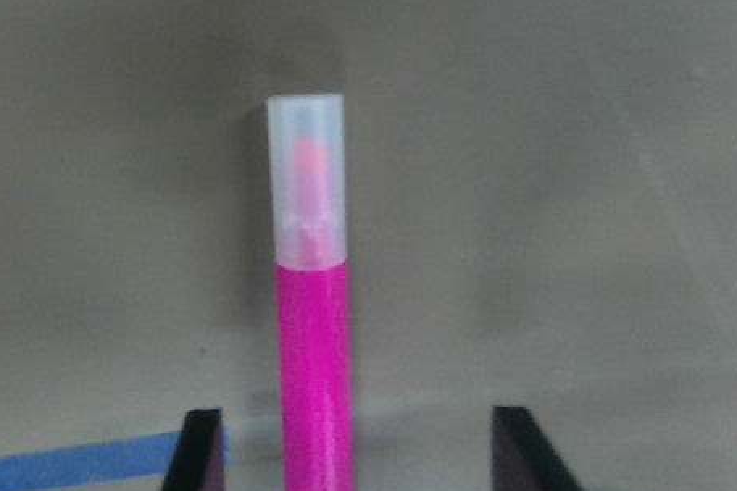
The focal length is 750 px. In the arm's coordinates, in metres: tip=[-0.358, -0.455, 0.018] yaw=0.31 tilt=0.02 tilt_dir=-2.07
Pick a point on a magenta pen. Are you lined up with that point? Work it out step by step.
Magenta pen: at (305, 125)
Where the gripper would land: (351, 411)
Error right in the picture ≈ -0.010 m
Error up in the picture ≈ 0.068 m
Picture right, in the arm's axes = (cos(yaw), sin(yaw)) = (cos(0.31), sin(0.31)) = (0.952, 0.305)
Picture up, in the arm's axes = (-sin(yaw), cos(yaw)) = (-0.305, 0.952)
Move = error right × picture right + error up × picture up = -0.010 × (0.952, 0.305) + 0.068 × (-0.305, 0.952) = (-0.030, 0.062) m
New position = tip + move = (-0.358, -0.455) + (-0.030, 0.062) = (-0.388, -0.393) m
Distance to move = √((-0.030)² + 0.062²) = 0.069 m
Lined up (within 0.02 m)? 0.069 ≥ 0.02, so no
